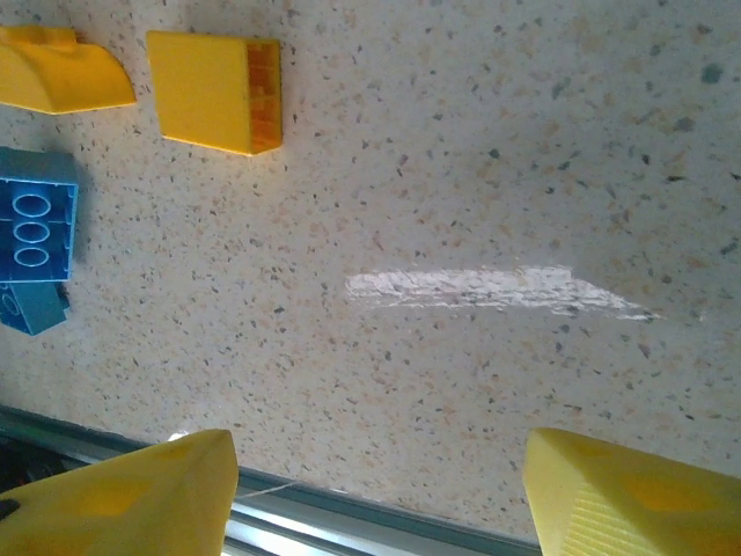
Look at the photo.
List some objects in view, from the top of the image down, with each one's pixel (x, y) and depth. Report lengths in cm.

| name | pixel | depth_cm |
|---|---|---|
| yellow toy block | [43, 70] | 14.3 |
| yellow toy block | [214, 92] | 13.1 |
| blue toy block | [38, 191] | 18.8 |
| blue toy block | [30, 308] | 23.9 |

